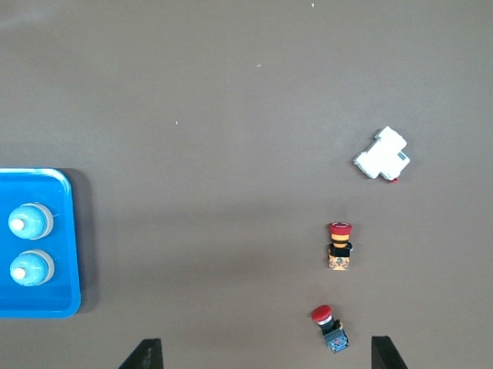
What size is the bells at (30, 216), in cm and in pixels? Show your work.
Actual span ≈ 6.2 cm
Edge pixels: (30, 203), (30, 240)
Apparent span = 240 - 203 = 37 px
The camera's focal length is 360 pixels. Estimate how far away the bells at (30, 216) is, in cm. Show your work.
Depth = focal length * actual span / apparent span = 360 * 6.2 / 37 = 60.3 cm
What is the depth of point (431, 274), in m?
0.628
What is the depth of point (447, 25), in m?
0.568
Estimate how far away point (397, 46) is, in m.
0.575
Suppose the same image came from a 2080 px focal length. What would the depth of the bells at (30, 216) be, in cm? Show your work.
Depth = focal length * actual span / apparent span = 2080 * 6.2 / 37 = 348.5 cm
